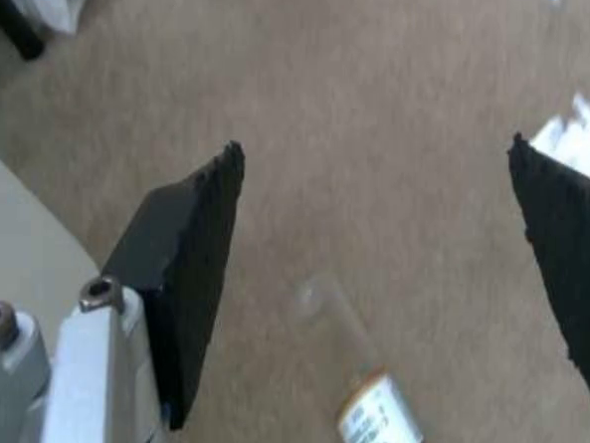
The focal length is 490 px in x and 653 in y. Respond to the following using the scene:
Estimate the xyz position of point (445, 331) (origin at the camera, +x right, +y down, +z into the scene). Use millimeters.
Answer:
(133, 72, 418)

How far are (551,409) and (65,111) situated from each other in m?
0.544

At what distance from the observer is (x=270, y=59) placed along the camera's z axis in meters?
0.540

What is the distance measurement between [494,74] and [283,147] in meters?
0.231

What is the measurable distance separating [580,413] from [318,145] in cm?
29.7

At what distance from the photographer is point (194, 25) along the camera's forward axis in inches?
22.59

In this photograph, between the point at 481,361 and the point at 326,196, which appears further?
the point at 326,196

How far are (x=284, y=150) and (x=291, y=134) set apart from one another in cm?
1.6

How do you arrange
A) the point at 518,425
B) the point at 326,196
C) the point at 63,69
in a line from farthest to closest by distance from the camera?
the point at 63,69 > the point at 326,196 > the point at 518,425

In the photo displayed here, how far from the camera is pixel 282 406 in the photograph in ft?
1.394

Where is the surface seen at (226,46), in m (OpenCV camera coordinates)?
(-0.077, -0.152, 0.556)

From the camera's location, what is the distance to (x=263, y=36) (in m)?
0.552

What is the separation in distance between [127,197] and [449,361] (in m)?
0.339

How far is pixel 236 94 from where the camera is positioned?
53.3cm

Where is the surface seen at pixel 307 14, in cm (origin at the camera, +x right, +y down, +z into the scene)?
(1.6, -18.1, 55.2)

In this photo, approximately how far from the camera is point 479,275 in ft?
1.400

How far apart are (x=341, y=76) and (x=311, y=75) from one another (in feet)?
0.108

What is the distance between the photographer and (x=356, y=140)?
1.603 ft

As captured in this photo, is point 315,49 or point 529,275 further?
point 315,49

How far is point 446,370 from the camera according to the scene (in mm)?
409

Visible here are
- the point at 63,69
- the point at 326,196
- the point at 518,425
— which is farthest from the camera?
the point at 63,69

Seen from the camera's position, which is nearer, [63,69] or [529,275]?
[529,275]

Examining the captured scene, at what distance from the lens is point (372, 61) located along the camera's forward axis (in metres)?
0.516
